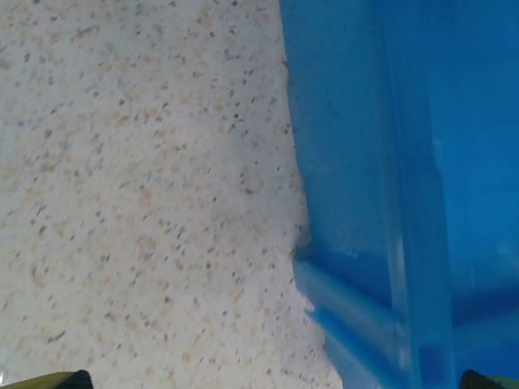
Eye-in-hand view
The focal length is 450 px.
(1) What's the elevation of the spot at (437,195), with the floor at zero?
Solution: Its height is 109 millimetres.
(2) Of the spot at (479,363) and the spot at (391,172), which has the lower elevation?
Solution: It's the spot at (479,363).
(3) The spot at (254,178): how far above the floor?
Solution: Its height is 0 millimetres.
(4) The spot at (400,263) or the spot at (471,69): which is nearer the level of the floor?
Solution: The spot at (471,69) is lower.
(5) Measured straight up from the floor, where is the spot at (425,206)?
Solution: Its height is 109 millimetres.
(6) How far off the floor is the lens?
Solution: The camera is at 201 millimetres.
